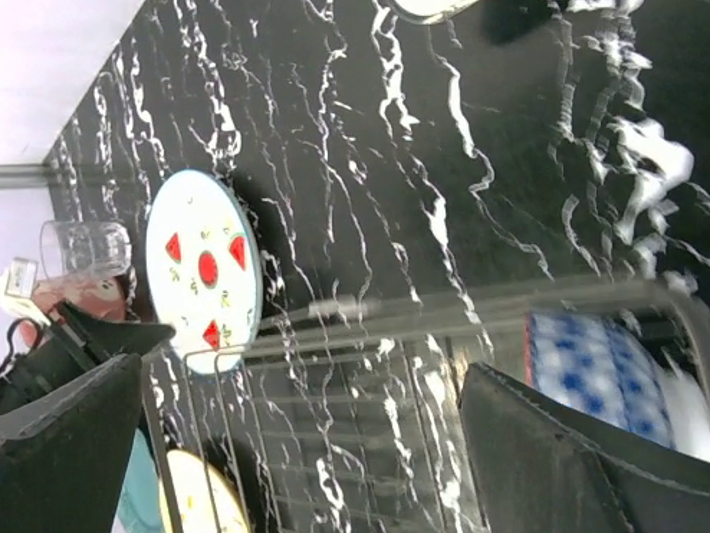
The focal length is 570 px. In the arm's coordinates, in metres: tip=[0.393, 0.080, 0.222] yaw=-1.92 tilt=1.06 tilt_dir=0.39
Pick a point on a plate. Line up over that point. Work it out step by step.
Plate: pixel (204, 280)
Going straight down, the gripper lands at: (620, 284)
Gap right in the image ≈ -0.392 m
Gap up in the image ≈ -0.039 m
Image right, in the arm's axes = (cos(yaw), sin(yaw)) = (cos(-1.92), sin(-1.92)) = (-0.342, -0.940)
Image up, in the arm's axes = (-sin(yaw), cos(yaw)) = (0.940, -0.342)
Move = gap right × image right + gap up × image up = -0.392 × (-0.342, -0.940) + (-0.039) × (0.940, -0.342) = (0.097, 0.382) m
New position = tip + move = (0.393, 0.080) + (0.097, 0.382) = (0.490, 0.462) m
Length of the move = √(0.097² + 0.382²) = 0.394 m
Lined up before the move (within 0.02 m)? 0.394 ≥ 0.02, so no
